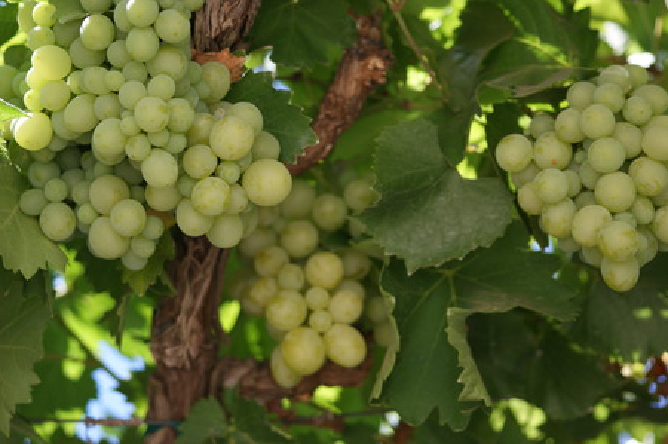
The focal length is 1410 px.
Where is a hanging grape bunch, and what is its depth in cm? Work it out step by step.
Position in the image: (312, 281)
Opposite edges: (308, 181), (313, 371)
Apparent size = √((313 - 308)² + (371 - 181)²) = 190 px
Physical size ≈ 8.6 cm
Depth = focal length × physical size / apparent size = 1410 × 8.6 / 190 = 63.8 cm
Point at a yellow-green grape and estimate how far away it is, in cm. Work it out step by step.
Position in the image: (303, 351)
Opposite edges: (294, 330), (312, 373)
Apparent size = √((312 - 294)² + (373 - 330)²) = 47 px
Physical size ≈ 2.1 cm
Depth = focal length × physical size / apparent size = 1410 × 2.1 / 47 = 63.0 cm
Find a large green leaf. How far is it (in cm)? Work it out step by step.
Position in the image: (469, 293)
Opposite edges: (388, 403), (527, 236)
Apparent size = √((527 - 388)² + (403 - 236)²) = 217 px
Physical size ≈ 9.3 cm
Depth = focal length × physical size / apparent size = 1410 × 9.3 / 217 = 60.4 cm
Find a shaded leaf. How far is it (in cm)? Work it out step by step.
Position in the image: (431, 201)
Opposite edges: (377, 149), (477, 247)
Apparent size = √((477 - 377)² + (247 - 149)²) = 140 px
Physical size ≈ 5.7 cm
Depth = focal length × physical size / apparent size = 1410 × 5.7 / 140 = 57.4 cm
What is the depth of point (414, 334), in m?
0.605
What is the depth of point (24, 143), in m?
0.519
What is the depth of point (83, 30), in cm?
51.6
